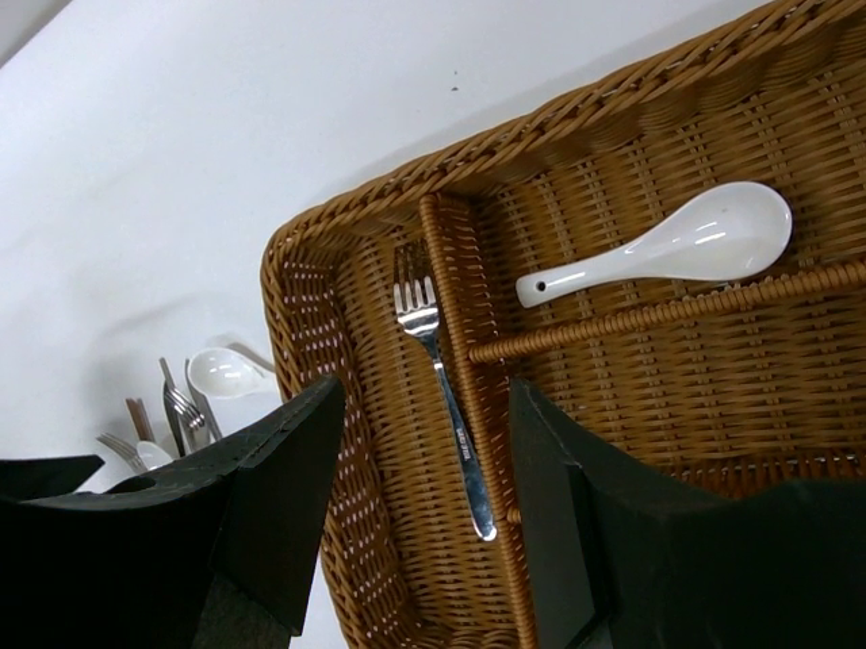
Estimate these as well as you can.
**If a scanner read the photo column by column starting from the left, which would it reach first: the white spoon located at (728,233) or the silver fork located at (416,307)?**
the silver fork

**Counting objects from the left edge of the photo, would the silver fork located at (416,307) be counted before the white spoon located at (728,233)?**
yes

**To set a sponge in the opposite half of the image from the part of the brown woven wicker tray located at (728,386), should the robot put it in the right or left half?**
left

